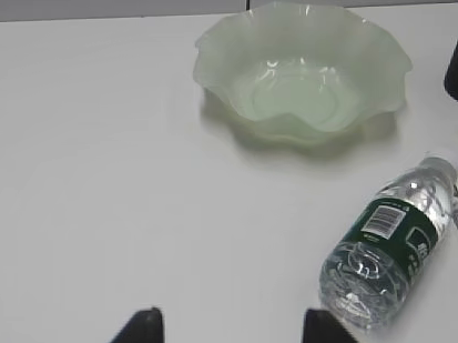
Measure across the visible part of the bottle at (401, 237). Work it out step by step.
Actual size ≈ 5.3 cm
Endpoints: (362, 215), (428, 253)
Size in the image = √((428 - 362)² + (253 - 215)²) = 76 px
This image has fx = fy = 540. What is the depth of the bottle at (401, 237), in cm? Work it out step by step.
Depth = focal length · actual size / size in the image = 540 · 5.3 / 76 = 37.7 cm
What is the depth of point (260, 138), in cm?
52.9
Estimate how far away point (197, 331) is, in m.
0.39
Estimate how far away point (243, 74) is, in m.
0.60
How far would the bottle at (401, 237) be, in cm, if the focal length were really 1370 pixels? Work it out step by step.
Depth = focal length · actual size / size in the image = 1370 · 5.3 / 76 = 95.5 cm
